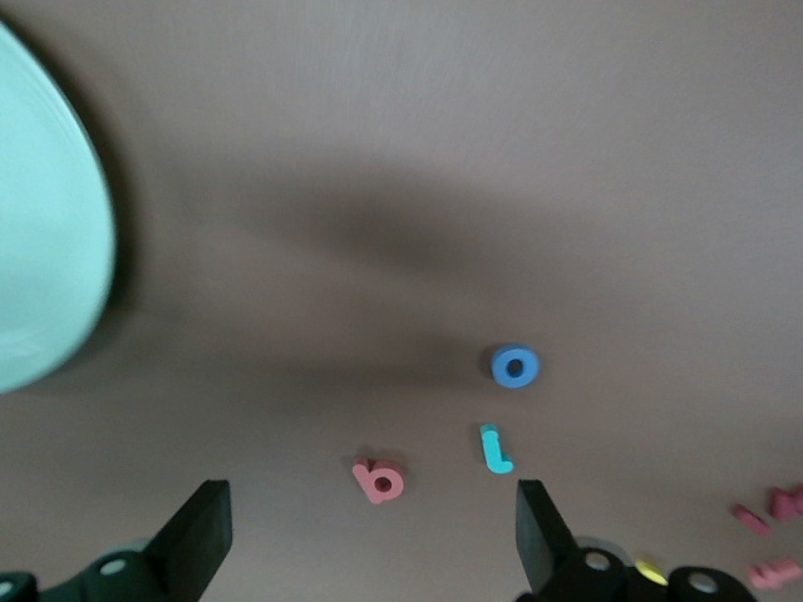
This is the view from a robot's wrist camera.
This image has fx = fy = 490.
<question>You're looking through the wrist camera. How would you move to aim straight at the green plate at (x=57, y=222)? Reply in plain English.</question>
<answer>Go 16 cm left and 10 cm up.</answer>
